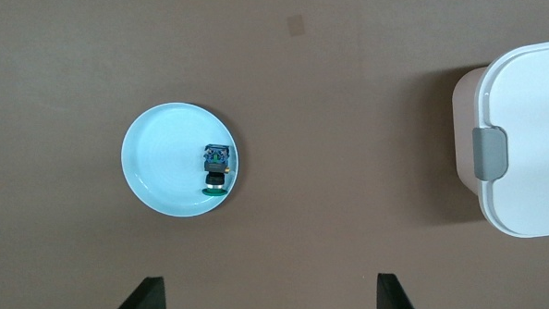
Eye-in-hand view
the box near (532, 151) relative to gripper ... right by 0.291 m, then up by 0.033 m, then forward by 0.262 m
